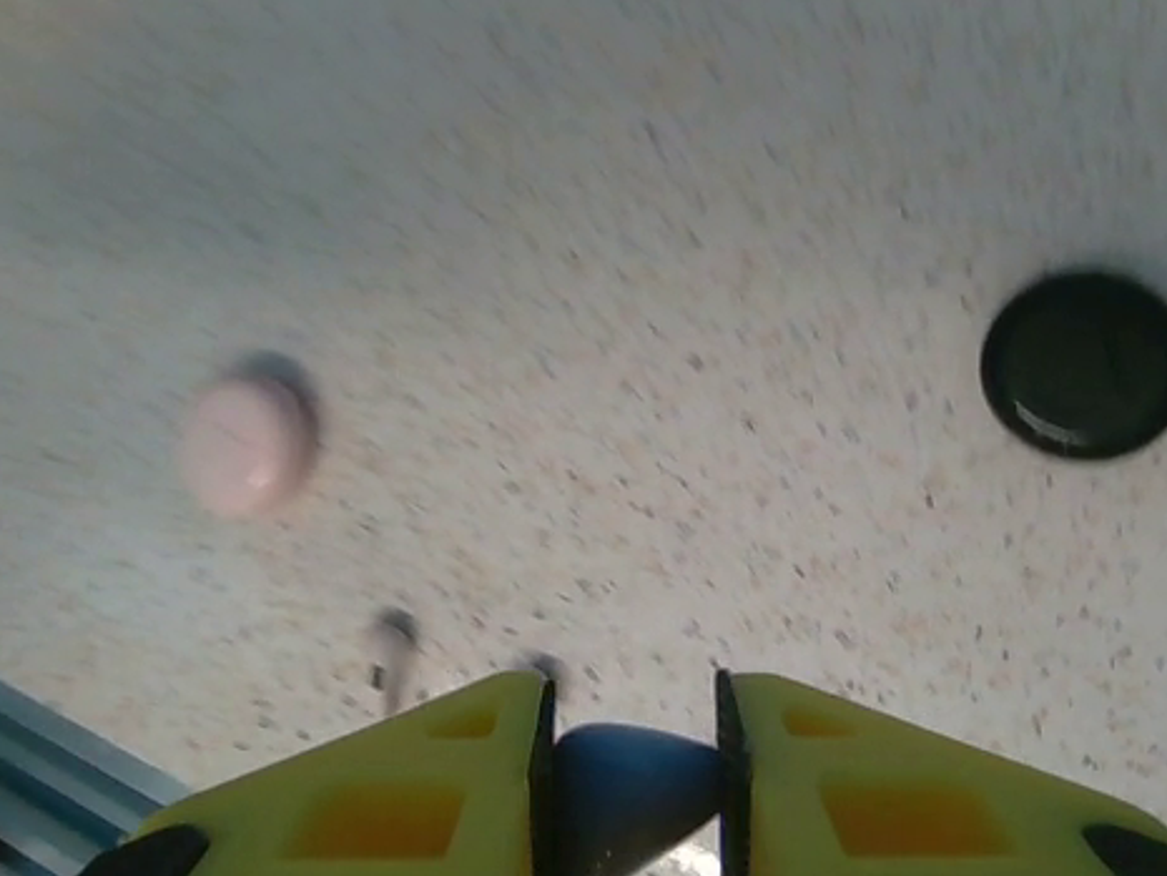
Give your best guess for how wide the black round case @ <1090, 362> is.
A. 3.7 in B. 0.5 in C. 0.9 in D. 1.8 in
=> D
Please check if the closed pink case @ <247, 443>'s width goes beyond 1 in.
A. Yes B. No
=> A
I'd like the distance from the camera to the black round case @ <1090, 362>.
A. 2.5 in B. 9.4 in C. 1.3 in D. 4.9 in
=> B
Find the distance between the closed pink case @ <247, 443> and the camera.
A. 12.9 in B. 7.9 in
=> A
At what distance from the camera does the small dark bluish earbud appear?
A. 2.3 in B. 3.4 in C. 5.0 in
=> B
